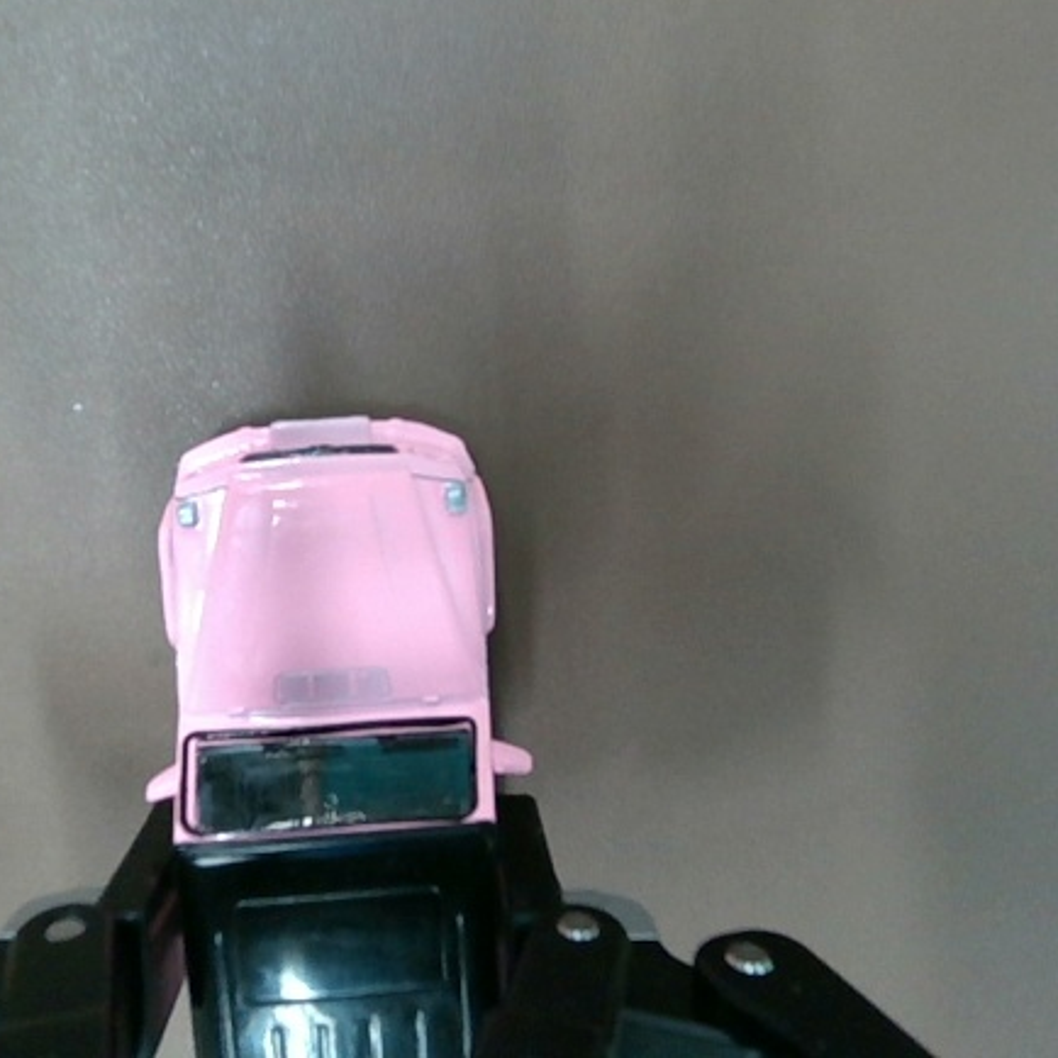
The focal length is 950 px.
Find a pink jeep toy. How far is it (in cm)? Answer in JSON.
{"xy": [325, 544], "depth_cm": 13.3}
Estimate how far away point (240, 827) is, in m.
0.124
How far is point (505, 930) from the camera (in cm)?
12.3
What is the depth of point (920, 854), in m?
0.180
